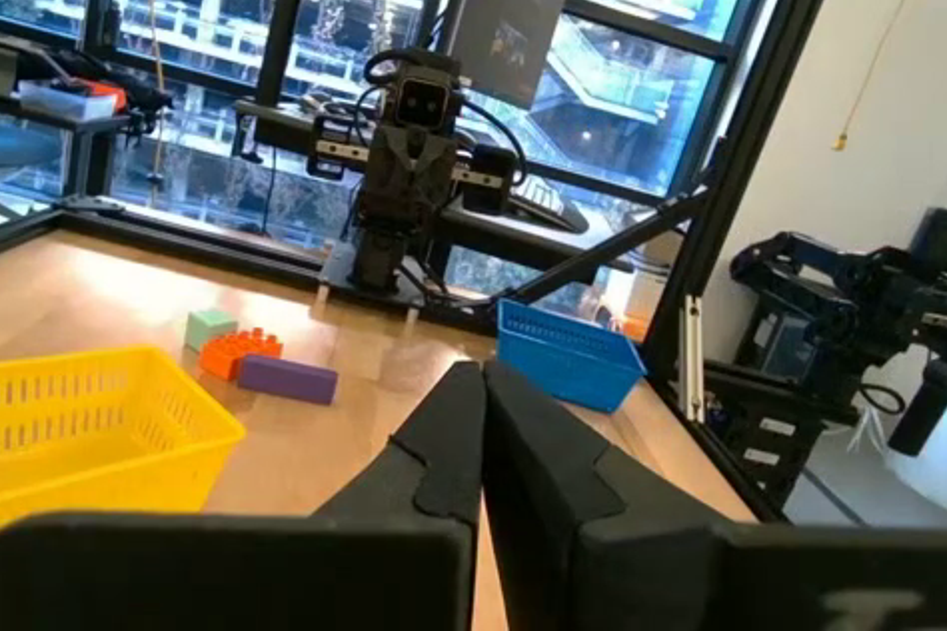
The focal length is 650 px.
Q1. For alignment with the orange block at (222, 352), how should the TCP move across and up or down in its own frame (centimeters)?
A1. The sideways and vertical offset from the gripper's axis to the orange block at (222, 352) is 16.9 cm left and 17.5 cm down.

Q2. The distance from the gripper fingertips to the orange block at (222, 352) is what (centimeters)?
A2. I'd put it at 43.8 cm.

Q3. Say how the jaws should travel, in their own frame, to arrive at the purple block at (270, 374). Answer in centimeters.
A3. Move the gripper 13.0 cm left, 18.9 cm down and 35.3 cm forward.

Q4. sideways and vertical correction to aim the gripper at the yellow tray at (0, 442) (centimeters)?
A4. Shift it 24.7 cm left and 15.4 cm down.

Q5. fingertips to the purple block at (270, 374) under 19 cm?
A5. No.

